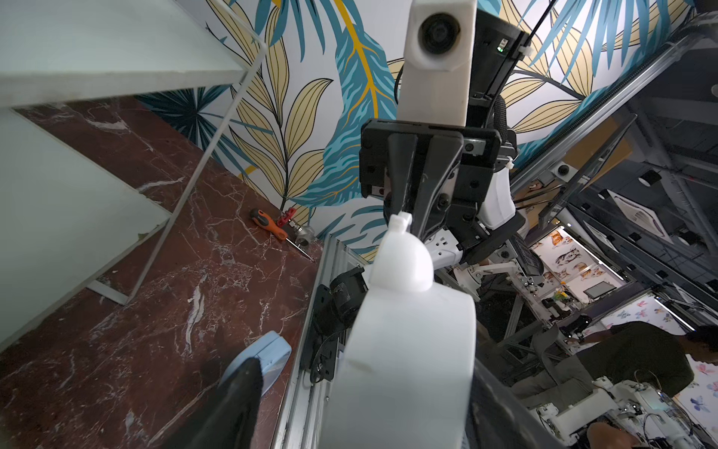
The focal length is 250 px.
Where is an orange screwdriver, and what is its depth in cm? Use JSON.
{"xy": [258, 216], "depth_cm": 59.5}
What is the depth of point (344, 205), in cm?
76.3
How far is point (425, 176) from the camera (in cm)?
15.1
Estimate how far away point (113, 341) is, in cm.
30.5
